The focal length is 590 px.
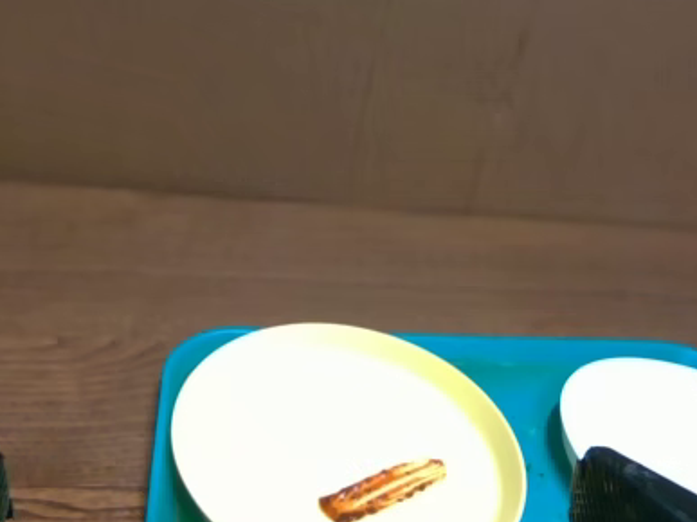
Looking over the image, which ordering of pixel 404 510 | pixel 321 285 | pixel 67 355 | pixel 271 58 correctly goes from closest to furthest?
pixel 404 510 < pixel 67 355 < pixel 321 285 < pixel 271 58

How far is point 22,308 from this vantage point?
382 mm

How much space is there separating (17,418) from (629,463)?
30.9 centimetres

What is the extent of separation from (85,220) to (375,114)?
30.0 centimetres

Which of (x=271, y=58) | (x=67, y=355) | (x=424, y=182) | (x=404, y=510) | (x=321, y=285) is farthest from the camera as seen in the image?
(x=424, y=182)

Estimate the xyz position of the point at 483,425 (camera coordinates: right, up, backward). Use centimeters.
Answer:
(7.6, -9.4, -34.0)

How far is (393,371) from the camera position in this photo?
0.374 meters

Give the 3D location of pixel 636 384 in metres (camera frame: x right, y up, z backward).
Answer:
(0.192, -0.083, -0.411)

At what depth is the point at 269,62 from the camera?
552mm

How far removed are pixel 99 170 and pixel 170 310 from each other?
0.795 feet

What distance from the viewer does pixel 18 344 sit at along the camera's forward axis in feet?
1.148

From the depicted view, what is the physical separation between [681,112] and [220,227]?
50.7 centimetres

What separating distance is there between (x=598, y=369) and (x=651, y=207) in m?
0.391

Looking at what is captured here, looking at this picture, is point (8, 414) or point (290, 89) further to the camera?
point (290, 89)

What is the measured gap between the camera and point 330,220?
0.594 meters

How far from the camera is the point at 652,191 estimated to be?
2.316ft

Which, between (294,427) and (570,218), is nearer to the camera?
(294,427)

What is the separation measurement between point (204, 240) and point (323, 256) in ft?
0.351

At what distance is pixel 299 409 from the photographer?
33.7 centimetres

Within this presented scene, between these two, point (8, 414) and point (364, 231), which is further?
point (364, 231)

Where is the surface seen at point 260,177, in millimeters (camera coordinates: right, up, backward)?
(-94, 88, -609)

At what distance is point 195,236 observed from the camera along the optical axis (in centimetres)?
51.8

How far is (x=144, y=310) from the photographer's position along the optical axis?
1.329 feet
